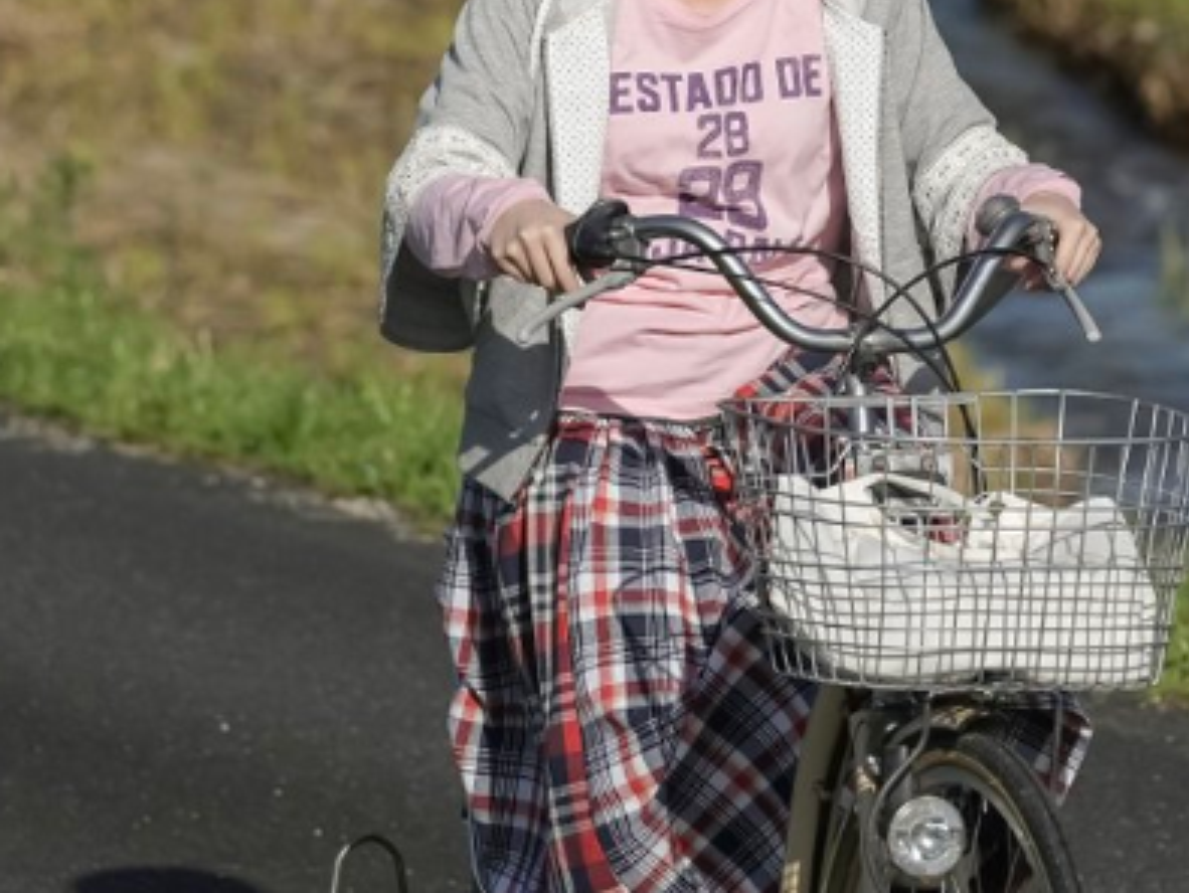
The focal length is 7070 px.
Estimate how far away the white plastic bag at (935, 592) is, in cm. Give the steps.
Endpoints: (765, 587), (1158, 595)
Physical size ≈ 36.3 cm
Size in the image = √((1158 - 765)² + (595 - 587)²) = 393 px
Distance from the camera = focal length · physical size / size in the image = 7070 · 36.3 / 393 = 653.0 cm
